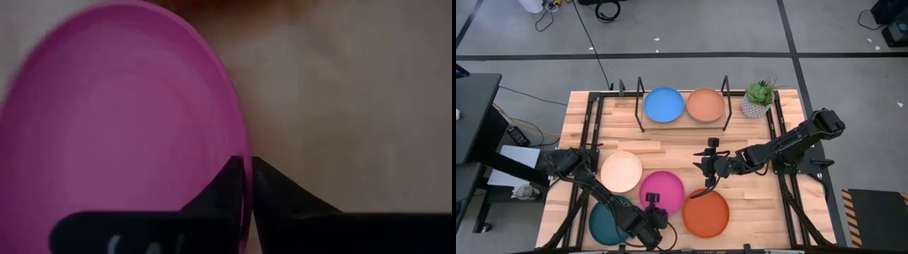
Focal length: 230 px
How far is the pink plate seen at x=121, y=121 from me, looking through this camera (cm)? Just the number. 15.4
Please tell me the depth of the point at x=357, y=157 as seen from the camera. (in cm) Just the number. 12.9
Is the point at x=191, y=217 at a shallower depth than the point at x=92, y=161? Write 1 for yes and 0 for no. 1
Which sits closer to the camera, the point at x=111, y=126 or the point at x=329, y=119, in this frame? point at x=329, y=119
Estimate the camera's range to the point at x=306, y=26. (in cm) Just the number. 13.6
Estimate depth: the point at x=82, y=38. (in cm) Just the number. 15.3
